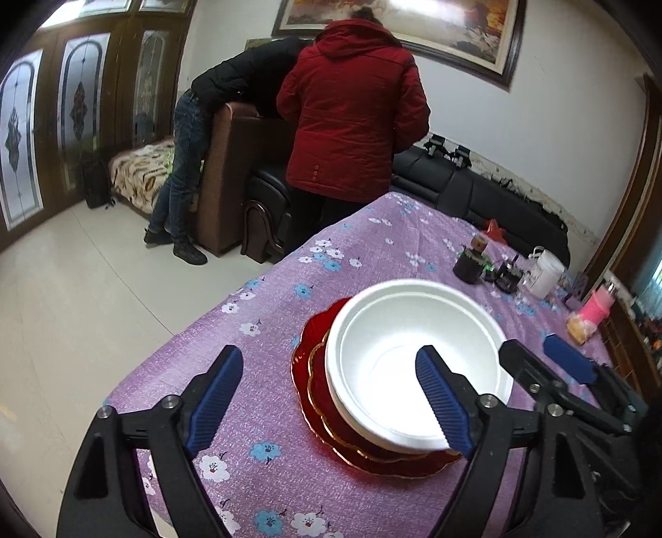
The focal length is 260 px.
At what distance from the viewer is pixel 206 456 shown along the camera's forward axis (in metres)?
0.15

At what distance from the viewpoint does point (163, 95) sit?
195.0cm

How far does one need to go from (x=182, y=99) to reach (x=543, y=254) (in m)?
1.56

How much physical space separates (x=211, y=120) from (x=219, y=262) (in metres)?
0.83

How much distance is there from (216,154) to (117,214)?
4.388 feet

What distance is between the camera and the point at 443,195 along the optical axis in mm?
1406

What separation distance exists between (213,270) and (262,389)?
1329 mm

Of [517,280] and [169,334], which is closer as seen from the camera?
[517,280]

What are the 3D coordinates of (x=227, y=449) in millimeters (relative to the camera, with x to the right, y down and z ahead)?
(-84, 145, 157)

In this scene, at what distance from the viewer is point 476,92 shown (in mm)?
1201

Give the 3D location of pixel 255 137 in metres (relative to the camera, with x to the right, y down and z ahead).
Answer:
(-0.387, -0.683, 1.159)

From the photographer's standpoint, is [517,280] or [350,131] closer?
[517,280]

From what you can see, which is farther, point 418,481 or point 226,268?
point 226,268

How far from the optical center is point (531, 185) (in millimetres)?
1312

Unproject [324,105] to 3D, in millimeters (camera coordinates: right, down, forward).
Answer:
(-21, -563, 751)

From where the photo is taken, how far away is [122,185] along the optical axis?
5.099 ft

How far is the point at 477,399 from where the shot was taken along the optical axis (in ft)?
0.23

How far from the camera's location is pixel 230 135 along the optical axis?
1.02 metres

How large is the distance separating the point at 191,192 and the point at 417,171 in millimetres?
1314

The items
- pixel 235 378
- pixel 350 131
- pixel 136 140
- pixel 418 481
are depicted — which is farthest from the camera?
pixel 136 140

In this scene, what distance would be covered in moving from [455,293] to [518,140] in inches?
69.71

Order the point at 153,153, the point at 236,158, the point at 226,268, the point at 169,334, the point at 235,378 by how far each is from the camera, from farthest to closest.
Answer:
the point at 153,153 → the point at 226,268 → the point at 236,158 → the point at 169,334 → the point at 235,378

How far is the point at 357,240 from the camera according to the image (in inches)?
18.24
